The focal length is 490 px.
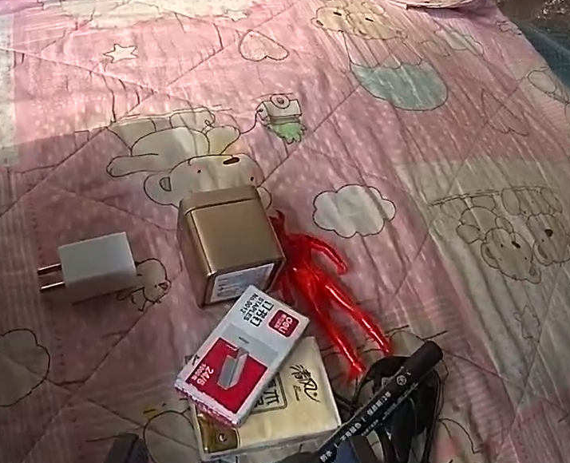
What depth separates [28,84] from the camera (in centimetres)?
35.4

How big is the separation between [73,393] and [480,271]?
0.294 m

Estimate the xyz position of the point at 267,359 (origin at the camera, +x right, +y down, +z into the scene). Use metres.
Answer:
(-0.008, 0.062, 0.234)

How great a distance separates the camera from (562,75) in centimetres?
60.8

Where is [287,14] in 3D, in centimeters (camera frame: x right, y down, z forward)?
(0.7, -23.3, 49.0)

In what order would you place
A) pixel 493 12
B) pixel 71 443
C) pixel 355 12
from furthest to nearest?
1. pixel 493 12
2. pixel 355 12
3. pixel 71 443

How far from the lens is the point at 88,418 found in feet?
0.754

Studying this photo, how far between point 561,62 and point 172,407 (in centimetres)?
71.7

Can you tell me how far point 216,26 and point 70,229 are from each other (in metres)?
0.263

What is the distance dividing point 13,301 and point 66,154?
118 millimetres

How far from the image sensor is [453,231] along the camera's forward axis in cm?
37.1

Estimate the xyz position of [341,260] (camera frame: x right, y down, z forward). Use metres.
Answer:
(0.036, 0.018, 0.310)

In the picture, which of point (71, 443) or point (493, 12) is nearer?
point (71, 443)

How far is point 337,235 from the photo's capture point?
0.339 m

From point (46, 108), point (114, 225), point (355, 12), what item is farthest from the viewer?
point (355, 12)

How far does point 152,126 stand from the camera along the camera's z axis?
353mm

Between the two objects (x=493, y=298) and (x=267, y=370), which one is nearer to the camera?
(x=267, y=370)

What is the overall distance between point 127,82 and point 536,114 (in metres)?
0.447

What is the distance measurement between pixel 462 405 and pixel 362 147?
214mm

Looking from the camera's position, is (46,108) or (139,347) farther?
(46,108)

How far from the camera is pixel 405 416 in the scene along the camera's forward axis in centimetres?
25.1

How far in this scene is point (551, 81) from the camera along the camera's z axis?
1.776 feet

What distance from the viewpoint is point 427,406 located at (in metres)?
0.258
